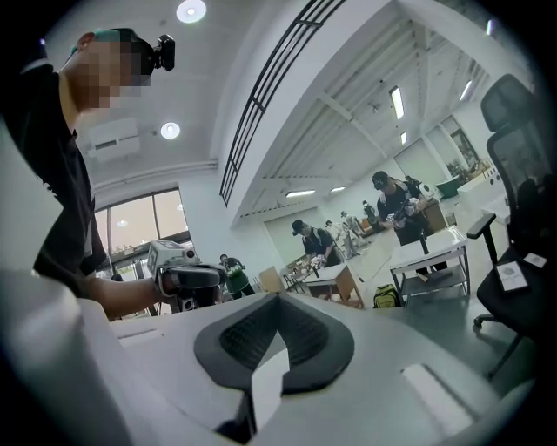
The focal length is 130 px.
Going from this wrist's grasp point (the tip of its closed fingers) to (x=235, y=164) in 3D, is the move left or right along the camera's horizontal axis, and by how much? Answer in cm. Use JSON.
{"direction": "left", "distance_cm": 101.0}

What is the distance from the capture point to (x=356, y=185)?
5.080m

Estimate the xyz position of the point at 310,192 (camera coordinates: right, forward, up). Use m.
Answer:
(0.981, 3.954, 1.012)

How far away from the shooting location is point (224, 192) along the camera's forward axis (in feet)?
12.899

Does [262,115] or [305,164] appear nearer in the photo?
[262,115]

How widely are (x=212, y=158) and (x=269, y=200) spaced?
8.439 feet

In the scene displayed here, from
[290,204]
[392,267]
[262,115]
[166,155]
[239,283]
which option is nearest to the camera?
[392,267]

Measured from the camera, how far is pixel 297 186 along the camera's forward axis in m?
3.899

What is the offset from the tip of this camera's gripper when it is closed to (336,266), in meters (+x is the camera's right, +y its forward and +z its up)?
(0.896, 1.779, -0.572)

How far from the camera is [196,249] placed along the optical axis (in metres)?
3.357

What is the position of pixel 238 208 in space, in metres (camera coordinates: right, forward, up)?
(-0.952, 2.994, 0.397)

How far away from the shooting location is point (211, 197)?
160.33 inches

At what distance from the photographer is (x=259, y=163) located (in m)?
1.886

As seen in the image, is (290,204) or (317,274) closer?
(317,274)

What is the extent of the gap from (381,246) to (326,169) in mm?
2885

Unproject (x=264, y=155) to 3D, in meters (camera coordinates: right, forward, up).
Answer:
(-0.209, 1.758, 1.010)

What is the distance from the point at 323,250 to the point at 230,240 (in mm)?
2864

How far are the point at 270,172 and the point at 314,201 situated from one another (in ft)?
12.977

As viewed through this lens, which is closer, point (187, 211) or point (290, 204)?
point (187, 211)

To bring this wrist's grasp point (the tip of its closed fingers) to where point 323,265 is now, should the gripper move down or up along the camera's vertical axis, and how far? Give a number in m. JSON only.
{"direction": "down", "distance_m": 0.602}

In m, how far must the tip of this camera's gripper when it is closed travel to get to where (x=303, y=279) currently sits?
3.540

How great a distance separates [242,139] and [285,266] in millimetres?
3958

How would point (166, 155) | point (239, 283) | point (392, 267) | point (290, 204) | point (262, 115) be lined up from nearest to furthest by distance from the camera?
point (392, 267) < point (262, 115) < point (239, 283) < point (166, 155) < point (290, 204)

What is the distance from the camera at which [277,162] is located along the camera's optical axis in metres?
2.411

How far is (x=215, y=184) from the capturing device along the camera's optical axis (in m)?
4.283

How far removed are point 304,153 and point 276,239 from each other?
306.0cm

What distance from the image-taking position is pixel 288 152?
226.8cm
